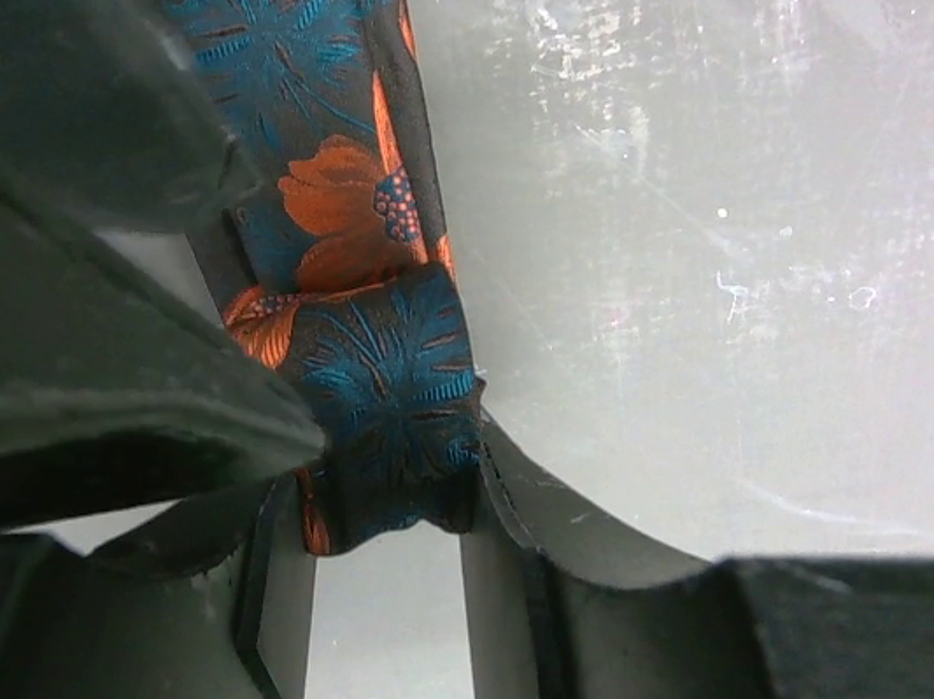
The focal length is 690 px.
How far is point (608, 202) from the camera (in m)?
0.131
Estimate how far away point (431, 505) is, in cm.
12.0
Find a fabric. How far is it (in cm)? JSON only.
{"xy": [330, 268], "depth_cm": 12.7}
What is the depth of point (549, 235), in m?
0.134
